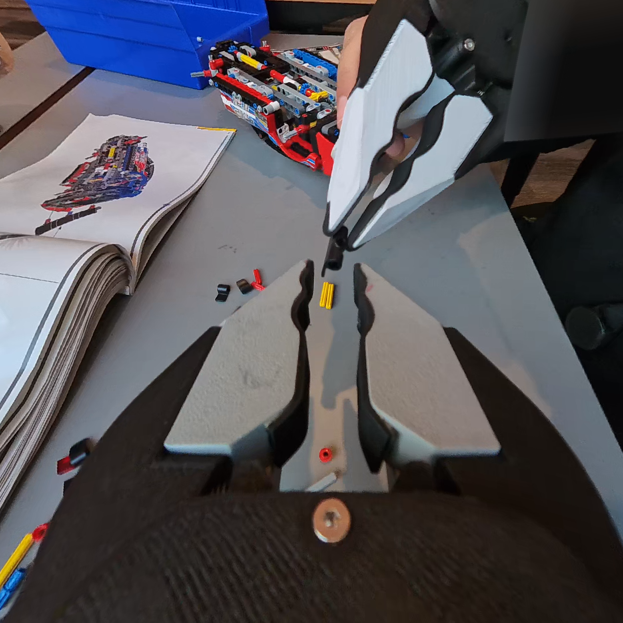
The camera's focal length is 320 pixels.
<question>Give me the range from the camera to the short yellow axle @ (326, 295).
1: 25.9 centimetres 2: 41.1 centimetres 3: 16.3 centimetres</question>
<answer>1</answer>
<question>what is distance of the half-built car @ (275, 94) to the camera
1: 100.1 centimetres 2: 175.1 centimetres 3: 32.7 centimetres 4: 57.2 centimetres</question>
<answer>3</answer>
<question>Give the depth of pixel (420, 48) relative to the camera.
1: 6.9 centimetres 2: 14.1 centimetres</question>
<answer>2</answer>
<question>Which would the camera see as farther away: the blue bin @ (138, 15) or the grey tabletop @ (267, 210)?
1: the blue bin 2: the grey tabletop</question>
<answer>1</answer>
<question>depth from camera for pixel (434, 262)
1: 27.8 centimetres 2: 17.0 centimetres 3: 45.5 centimetres</question>
<answer>1</answer>
<question>From the camera's point of view, is pixel (357, 151) more than 6 centimetres away?
1: Yes 2: No</question>
<answer>1</answer>
<question>From where this photo was taken, how far away is pixel (500, 319)?
1: 24.4 centimetres 2: 15.1 centimetres 3: 9.4 centimetres</question>
<answer>1</answer>
<question>Based on this photo, what's the distance between the grey tabletop @ (267, 210) and the short yellow axle @ (326, 295)?
1: 55.2 centimetres 2: 12.5 centimetres 3: 26.3 centimetres</question>
<answer>2</answer>
